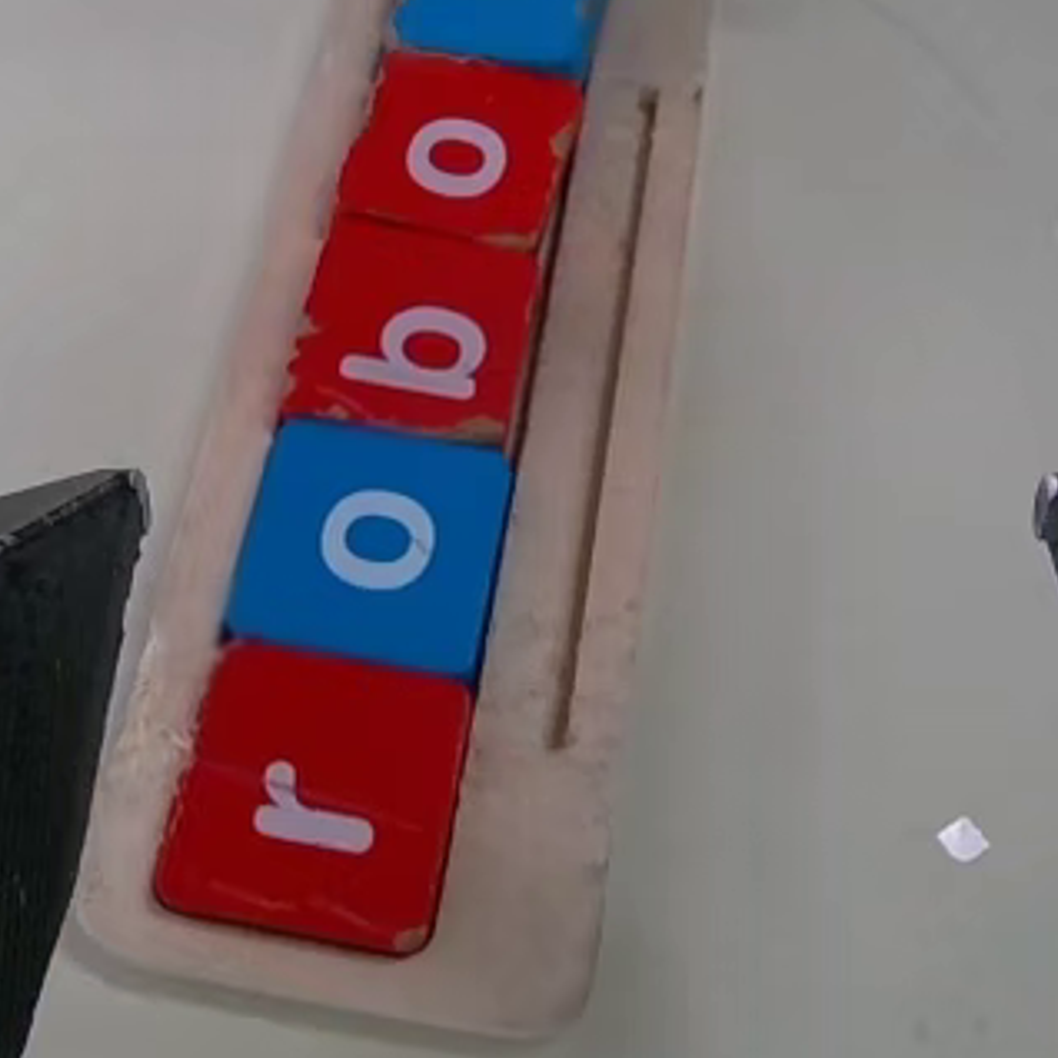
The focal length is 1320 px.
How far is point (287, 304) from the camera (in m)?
0.193
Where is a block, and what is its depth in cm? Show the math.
Position in the image: (367, 553)
Endpoints: (252, 524), (494, 567)
Size in pixels = √((494 − 252)² + (567 − 524)²) = 246 px
Physical size ≈ 3.1 cm
Depth = focal length × physical size ÷ size in pixels = 1320 × 3.1 ÷ 246 = 16.6 cm
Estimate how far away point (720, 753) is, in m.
0.164
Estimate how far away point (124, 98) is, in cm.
21.3
